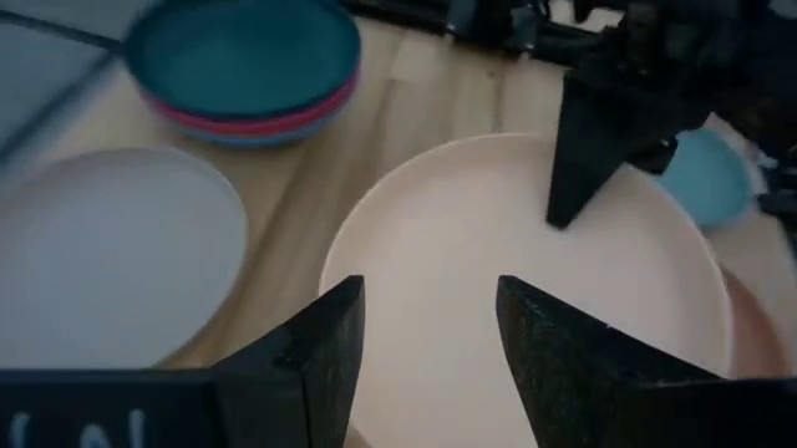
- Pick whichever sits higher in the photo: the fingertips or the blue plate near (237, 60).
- the blue plate near (237, 60)
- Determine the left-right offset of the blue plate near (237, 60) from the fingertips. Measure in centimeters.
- left by 16cm
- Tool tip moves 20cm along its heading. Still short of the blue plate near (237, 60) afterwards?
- yes
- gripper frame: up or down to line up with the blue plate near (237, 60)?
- up
